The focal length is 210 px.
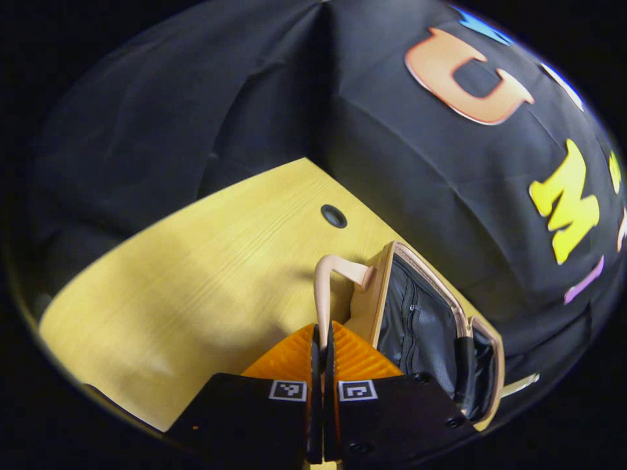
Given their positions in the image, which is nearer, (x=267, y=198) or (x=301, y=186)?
(x=267, y=198)

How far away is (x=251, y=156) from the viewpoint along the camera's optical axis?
1.634ft

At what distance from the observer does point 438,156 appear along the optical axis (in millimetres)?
344

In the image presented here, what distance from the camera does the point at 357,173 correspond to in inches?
17.11

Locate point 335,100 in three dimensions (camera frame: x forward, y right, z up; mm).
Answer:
(355, 40, 322)

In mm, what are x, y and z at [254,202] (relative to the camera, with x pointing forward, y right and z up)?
(240, -71, 44)

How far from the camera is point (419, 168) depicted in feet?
1.225

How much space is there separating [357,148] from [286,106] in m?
0.206

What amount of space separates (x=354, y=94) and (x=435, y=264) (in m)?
0.507

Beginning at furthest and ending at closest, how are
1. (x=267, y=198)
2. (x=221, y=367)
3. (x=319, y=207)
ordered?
(x=319, y=207)
(x=267, y=198)
(x=221, y=367)

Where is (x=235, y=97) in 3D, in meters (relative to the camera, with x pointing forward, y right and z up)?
(0.377, -0.196, 0.378)

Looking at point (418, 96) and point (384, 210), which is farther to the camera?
point (384, 210)

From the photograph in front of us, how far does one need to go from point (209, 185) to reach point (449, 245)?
707mm

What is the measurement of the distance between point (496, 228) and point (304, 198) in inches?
17.69

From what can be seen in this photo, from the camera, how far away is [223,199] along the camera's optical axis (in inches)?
8.34

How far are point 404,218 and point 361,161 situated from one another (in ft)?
0.581

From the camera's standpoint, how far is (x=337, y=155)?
429 mm

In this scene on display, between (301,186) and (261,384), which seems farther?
(301,186)

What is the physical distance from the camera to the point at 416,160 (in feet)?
1.207

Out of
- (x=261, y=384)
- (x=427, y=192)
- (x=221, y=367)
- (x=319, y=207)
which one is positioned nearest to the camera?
(x=261, y=384)

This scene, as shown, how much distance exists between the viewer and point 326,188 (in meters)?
0.387

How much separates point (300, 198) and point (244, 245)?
0.466 feet

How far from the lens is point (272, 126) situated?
437 mm
